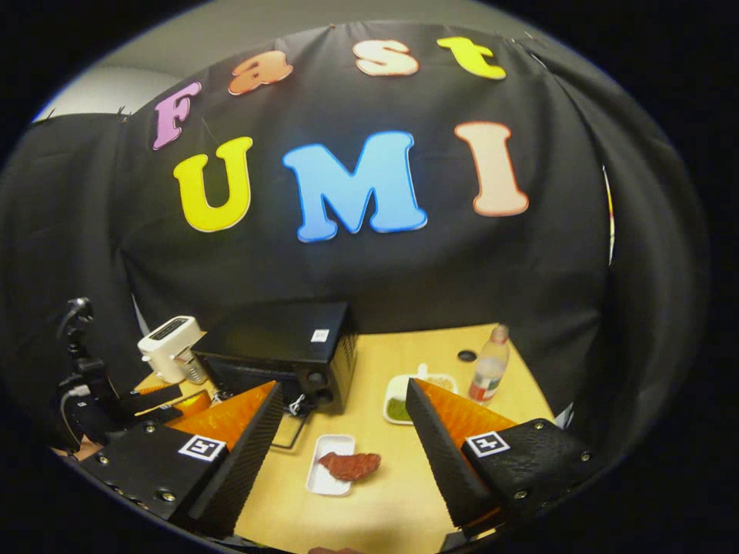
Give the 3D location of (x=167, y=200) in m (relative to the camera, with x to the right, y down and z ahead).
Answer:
(-0.664, -0.303, 0.579)

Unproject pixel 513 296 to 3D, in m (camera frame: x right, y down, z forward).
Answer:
(0.450, 0.065, 0.672)

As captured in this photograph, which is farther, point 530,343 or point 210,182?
point 530,343

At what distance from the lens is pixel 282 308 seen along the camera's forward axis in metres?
0.60

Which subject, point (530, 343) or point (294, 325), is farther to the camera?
point (530, 343)

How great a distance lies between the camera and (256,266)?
2.198 feet

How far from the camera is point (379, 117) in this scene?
1.706ft

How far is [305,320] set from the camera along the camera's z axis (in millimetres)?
530

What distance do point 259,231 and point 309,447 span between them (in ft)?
2.05

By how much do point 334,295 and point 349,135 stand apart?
0.51m

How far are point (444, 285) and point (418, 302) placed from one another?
9.3 cm

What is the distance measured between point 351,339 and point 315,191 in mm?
436

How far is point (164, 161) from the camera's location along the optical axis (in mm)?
529

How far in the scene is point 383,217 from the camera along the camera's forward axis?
616mm

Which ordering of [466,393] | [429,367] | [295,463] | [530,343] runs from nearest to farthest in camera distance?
[295,463] → [466,393] → [429,367] → [530,343]

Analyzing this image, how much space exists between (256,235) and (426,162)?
513 mm

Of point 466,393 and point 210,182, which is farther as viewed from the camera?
point 210,182

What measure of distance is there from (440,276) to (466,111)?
548mm

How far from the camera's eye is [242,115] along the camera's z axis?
1.649 feet

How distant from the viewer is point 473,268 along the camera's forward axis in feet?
2.13

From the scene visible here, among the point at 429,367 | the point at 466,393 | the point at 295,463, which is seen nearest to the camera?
the point at 295,463

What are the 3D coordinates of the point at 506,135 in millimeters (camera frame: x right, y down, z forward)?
(407, -451, 506)

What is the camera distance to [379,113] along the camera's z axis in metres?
0.52
